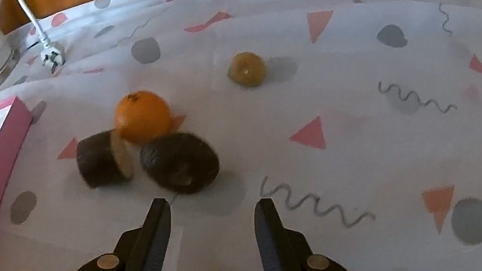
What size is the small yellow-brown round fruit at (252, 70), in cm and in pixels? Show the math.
Real size ≈ 2.8 cm
Endpoints: (231, 65), (265, 74)
Size in pixels = √((265 − 231)² + (74 − 65)²) = 35 px
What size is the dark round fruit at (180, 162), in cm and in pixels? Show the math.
Real size ≈ 3.8 cm
Endpoints: (160, 136), (201, 189)
Size in pixels = √((201 − 160)² + (189 − 136)²) = 67 px
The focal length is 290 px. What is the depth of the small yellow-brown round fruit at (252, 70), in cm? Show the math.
Depth = focal length × real size / size in pixels = 290 × 2.8 / 35 = 23.2 cm
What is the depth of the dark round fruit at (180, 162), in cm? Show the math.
Depth = focal length × real size / size in pixels = 290 × 3.8 / 67 = 16.4 cm
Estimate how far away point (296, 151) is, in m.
0.175
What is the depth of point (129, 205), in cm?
17.5
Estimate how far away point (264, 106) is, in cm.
20.7
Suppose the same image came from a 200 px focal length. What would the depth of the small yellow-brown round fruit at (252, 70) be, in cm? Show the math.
Depth = focal length × real size / size in pixels = 200 × 2.8 / 35 = 16.0 cm
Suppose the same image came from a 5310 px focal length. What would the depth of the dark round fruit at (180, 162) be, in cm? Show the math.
Depth = focal length × real size / size in pixels = 5310 × 3.8 / 67 = 301.2 cm
